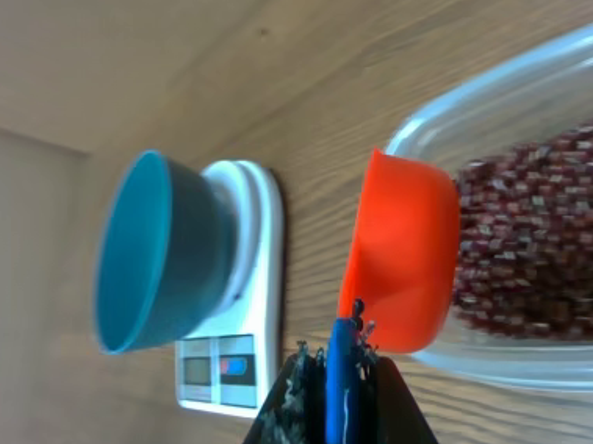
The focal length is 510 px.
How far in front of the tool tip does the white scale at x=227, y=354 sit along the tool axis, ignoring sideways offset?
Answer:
257 mm
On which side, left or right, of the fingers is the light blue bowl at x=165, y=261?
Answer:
left
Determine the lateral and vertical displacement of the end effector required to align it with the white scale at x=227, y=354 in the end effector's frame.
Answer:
left by 110 mm, then down by 223 mm
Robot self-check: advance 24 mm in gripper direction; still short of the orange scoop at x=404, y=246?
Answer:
yes
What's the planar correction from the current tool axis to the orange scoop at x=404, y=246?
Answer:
right by 12 mm, then up by 2 mm
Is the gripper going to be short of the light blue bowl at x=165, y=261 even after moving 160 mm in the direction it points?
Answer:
yes
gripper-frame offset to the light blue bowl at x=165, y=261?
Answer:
left by 135 mm, then down by 117 mm, then forward by 229 mm
